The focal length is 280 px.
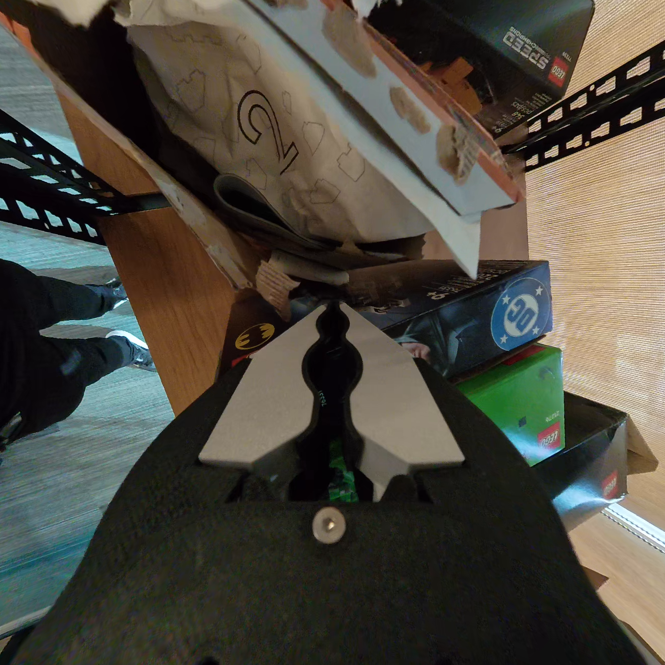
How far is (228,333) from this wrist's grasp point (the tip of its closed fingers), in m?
0.09

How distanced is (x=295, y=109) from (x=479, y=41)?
24.2cm

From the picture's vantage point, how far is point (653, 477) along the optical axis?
1.365 feet

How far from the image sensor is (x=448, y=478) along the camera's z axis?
0.06 meters

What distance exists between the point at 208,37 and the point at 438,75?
26.3 centimetres

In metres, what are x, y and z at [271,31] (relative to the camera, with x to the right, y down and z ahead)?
(-0.016, -0.078, 0.072)

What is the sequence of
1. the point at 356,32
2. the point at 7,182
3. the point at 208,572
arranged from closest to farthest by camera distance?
1. the point at 208,572
2. the point at 356,32
3. the point at 7,182

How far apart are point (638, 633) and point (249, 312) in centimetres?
91.7

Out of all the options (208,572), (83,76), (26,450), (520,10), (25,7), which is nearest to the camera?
(208,572)

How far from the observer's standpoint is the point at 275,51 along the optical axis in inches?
2.94

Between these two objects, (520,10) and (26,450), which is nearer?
(520,10)

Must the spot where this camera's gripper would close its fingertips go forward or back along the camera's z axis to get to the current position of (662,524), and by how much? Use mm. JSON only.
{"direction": "forward", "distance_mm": 274}

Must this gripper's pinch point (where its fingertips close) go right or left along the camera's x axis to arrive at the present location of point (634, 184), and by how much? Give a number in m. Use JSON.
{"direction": "right", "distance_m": 0.370}

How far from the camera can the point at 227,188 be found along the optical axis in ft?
0.53

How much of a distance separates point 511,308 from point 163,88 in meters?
0.26

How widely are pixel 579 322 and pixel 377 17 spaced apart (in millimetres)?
484

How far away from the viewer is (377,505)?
0.172 ft

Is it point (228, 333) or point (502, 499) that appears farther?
point (228, 333)

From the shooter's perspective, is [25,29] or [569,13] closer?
[25,29]

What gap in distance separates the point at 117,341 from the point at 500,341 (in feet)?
4.12

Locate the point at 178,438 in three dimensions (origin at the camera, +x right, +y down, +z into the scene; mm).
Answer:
(-38, 26, 68)

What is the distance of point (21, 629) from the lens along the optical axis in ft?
4.79

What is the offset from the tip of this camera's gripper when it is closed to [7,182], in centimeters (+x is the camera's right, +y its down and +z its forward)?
(-22.2, -8.7, 3.7)

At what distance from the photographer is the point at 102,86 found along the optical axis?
173 millimetres

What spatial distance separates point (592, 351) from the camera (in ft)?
1.45

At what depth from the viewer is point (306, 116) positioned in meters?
0.14

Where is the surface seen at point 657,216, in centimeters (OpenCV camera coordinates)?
(38.5, -13.7, 33.1)
